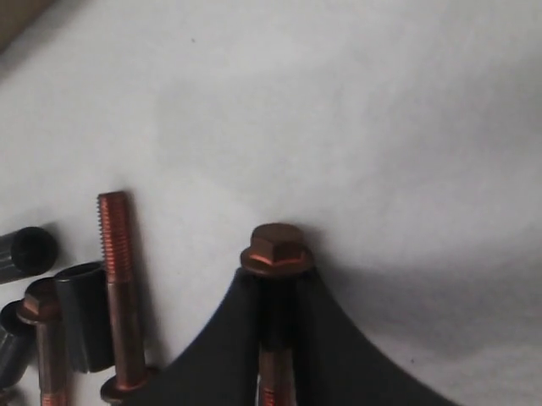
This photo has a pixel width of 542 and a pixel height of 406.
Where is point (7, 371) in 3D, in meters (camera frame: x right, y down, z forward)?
(-0.095, 0.065, 0.148)

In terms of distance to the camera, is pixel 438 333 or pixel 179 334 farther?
pixel 179 334

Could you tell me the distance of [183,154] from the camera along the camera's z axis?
0.12 meters

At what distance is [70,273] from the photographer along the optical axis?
13.0cm

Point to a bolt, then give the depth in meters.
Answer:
[276,247], 0.102 meters

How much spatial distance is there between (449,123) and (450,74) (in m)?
0.01

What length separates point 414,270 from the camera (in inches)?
4.08

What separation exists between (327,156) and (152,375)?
0.292ft

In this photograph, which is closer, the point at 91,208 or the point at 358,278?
the point at 358,278

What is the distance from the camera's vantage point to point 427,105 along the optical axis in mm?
98

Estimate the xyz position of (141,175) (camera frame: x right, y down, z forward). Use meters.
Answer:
(-0.042, -0.003, 0.129)

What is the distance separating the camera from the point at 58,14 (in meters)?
0.13

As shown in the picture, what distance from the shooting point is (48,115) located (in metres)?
0.14

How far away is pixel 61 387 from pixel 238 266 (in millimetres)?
82

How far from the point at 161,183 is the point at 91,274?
35 mm

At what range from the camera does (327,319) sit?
3.66 inches

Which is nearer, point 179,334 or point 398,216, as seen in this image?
point 398,216

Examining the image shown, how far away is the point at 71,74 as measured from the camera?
134mm
